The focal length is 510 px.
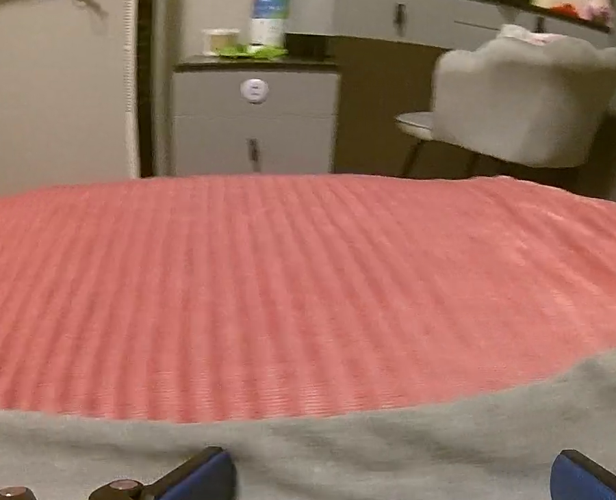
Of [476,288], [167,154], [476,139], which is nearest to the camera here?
[476,288]

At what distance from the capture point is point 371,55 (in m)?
1.379

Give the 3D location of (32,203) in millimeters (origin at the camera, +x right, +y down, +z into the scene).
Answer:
(-252, -52, 414)

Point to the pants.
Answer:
(387, 489)

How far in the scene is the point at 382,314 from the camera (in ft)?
0.851

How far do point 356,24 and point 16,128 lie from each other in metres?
1.335

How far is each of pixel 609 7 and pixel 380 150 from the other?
935 mm

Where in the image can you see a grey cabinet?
(255, 112)

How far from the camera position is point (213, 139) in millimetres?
1357

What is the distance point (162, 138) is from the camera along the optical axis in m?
1.555

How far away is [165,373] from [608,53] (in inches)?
49.62

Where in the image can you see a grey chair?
(529, 98)

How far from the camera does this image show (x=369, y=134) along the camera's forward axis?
148.0cm

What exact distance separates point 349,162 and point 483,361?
132.9 centimetres

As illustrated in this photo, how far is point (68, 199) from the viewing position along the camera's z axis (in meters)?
0.418

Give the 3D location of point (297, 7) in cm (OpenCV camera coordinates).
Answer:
(-5.6, -71.4, 137.2)

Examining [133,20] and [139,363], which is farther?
[133,20]

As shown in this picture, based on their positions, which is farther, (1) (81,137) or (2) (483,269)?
(1) (81,137)

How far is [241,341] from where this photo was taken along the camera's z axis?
0.787 feet

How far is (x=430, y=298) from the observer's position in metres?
0.272

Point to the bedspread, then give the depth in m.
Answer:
[284,283], 0.288 m
